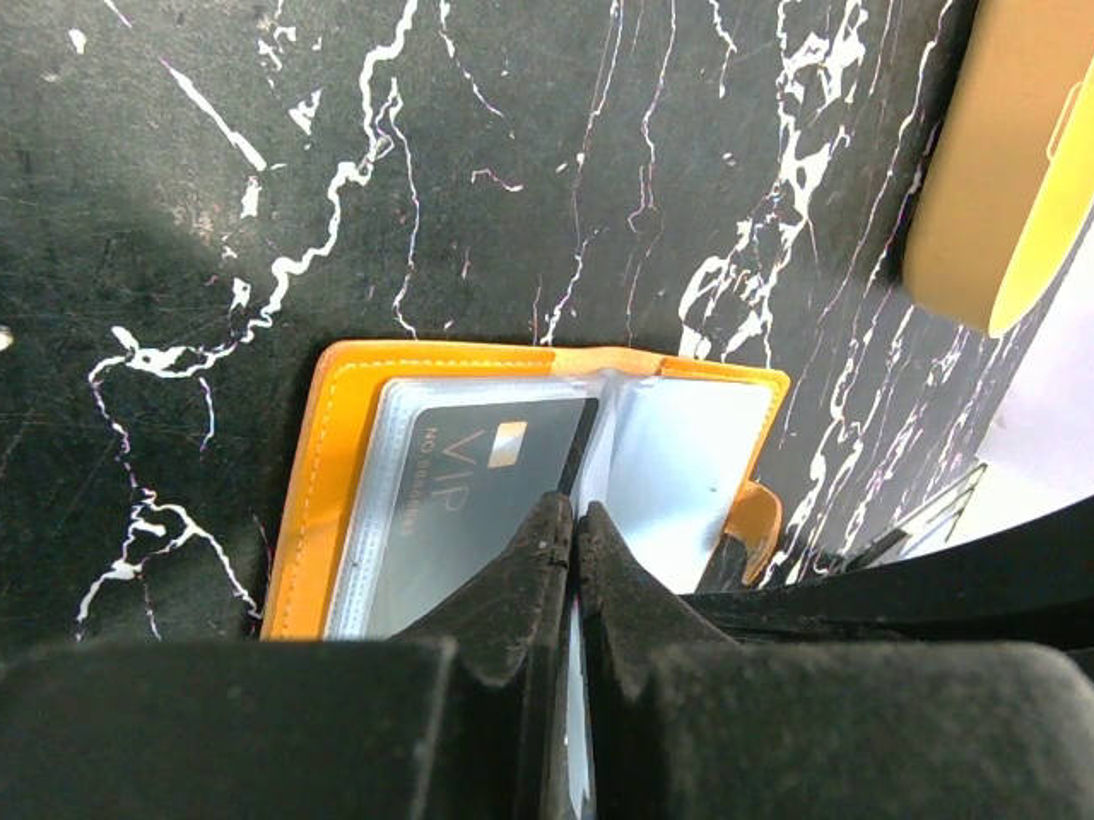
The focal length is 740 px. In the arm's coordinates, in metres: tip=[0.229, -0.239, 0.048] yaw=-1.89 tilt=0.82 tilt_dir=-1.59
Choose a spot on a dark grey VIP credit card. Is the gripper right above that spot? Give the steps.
Dark grey VIP credit card: pixel (493, 453)
Going straight down, the gripper lands at: (495, 451)
Error right in the image: about 0.000 m
Error up in the image: about 0.000 m
Image right, in the arm's axes = (cos(yaw), sin(yaw)) = (cos(-1.89), sin(-1.89)) = (-0.314, -0.949)
Image up, in the arm's axes = (-sin(yaw), cos(yaw)) = (0.949, -0.314)
Move = error right * image right + error up * image up = 0.000 * (-0.314, -0.949) + 0.000 * (0.949, -0.314) = (0.000, 0.000) m
Goal = tip + move = (0.229, -0.239) + (0.000, 0.000) = (0.229, -0.239) m
Length of the move = sqrt(0.000^2 + 0.000^2) = 0.000 m
Lined up (within 0.02 m)? 0.000 < 0.02, so yes
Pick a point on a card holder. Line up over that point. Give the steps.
Card holder: pixel (599, 422)
Going straight down, the gripper lands at: (495, 451)
Error right in the image: about 0.032 m
Error up in the image: about -0.008 m (measured parallel to the ground, though from here the point appears above the landing spot)
Image right, in the arm's axes = (cos(yaw), sin(yaw)) = (cos(-1.89), sin(-1.89)) = (-0.314, -0.949)
Image up, in the arm's axes = (-sin(yaw), cos(yaw)) = (0.949, -0.314)
Move = error right * image right + error up * image up = 0.032 * (-0.314, -0.949) + (-0.008) * (0.949, -0.314) = (-0.018, -0.028) m
Goal = tip + move = (0.229, -0.239) + (-0.018, -0.028) = (0.211, -0.267) m
Length of the move = sqrt((-0.018)^2 + (-0.028)^2) = 0.033 m
Lined up already (within 0.02 m)? 0.033 >= 0.02, so no
